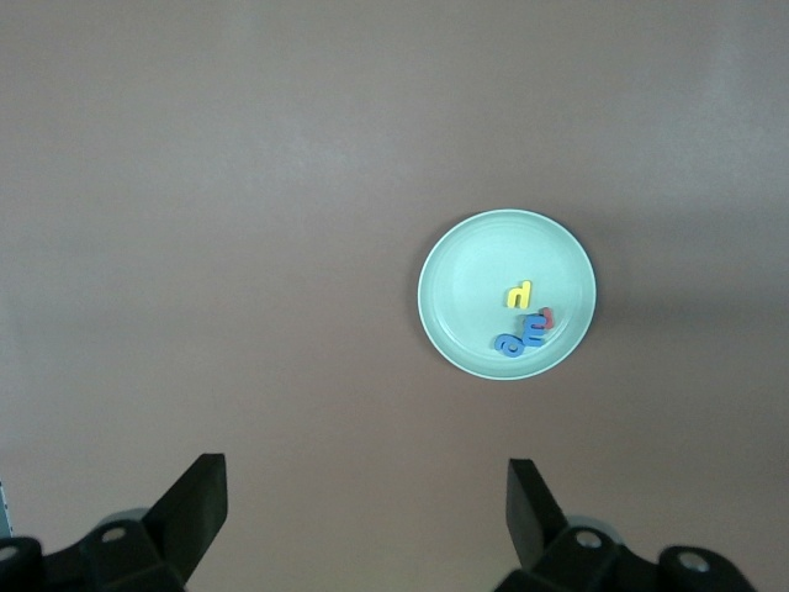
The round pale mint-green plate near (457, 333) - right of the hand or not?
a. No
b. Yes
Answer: b
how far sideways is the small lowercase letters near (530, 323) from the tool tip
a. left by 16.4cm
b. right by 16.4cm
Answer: b
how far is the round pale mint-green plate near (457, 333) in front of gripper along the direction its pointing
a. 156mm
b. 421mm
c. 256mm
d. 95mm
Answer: b
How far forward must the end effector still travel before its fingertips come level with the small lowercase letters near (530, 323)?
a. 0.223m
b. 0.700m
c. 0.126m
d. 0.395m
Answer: d
